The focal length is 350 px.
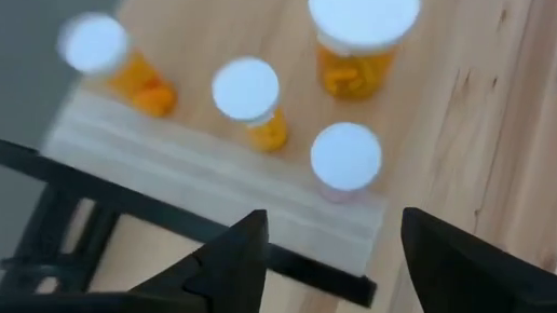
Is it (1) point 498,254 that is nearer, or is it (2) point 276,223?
(1) point 498,254

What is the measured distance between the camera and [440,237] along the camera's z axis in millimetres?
79

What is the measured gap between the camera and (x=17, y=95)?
1361 mm

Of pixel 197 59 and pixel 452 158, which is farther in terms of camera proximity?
pixel 452 158

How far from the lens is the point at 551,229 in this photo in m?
0.306

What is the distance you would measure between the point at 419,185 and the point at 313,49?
18.9 centimetres

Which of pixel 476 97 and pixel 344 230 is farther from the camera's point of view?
pixel 476 97

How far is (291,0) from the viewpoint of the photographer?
221 mm

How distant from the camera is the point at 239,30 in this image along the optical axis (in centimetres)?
22.3

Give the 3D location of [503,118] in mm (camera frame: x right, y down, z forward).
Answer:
(226, -39, 334)

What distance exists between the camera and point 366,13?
14.0 centimetres

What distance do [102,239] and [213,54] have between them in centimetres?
22.5

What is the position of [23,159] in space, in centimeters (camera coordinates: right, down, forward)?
(-12.7, 0.1, 18.2)

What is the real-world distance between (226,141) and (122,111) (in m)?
0.067

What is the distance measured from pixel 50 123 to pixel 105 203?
54.15 inches

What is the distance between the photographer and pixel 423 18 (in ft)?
1.206

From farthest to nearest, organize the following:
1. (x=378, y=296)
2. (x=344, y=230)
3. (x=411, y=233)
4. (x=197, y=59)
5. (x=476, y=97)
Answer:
(x=476, y=97) > (x=378, y=296) > (x=197, y=59) > (x=344, y=230) > (x=411, y=233)

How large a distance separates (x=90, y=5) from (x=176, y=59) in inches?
57.68

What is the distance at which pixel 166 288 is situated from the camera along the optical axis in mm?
61

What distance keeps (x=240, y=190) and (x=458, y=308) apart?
0.463 ft

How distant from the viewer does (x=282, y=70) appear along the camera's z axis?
213mm

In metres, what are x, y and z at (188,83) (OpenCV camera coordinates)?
(-0.055, -0.045, 0.219)

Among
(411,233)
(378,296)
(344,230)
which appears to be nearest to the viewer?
(411,233)
